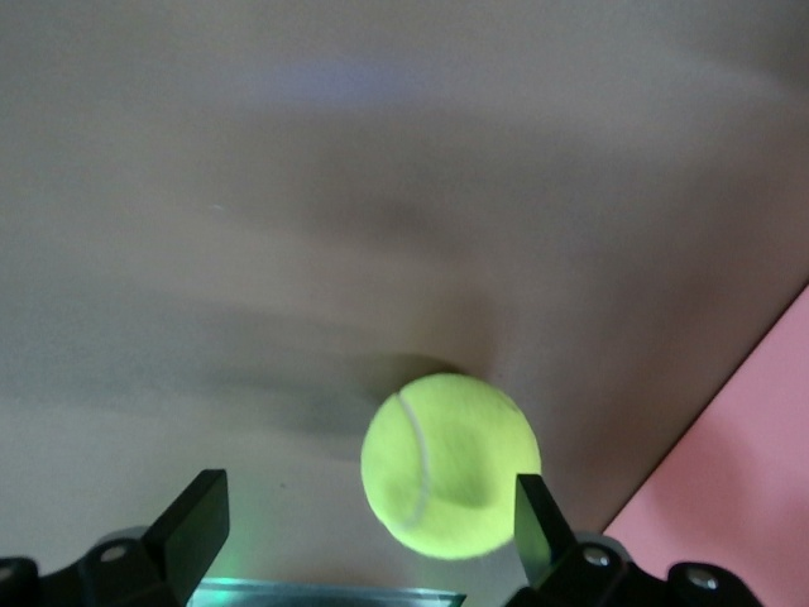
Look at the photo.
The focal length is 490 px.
Query: you're the gripper. is the tennis ball less than 0.6 inches from your fingertips?
(a) No
(b) Yes
Result: a
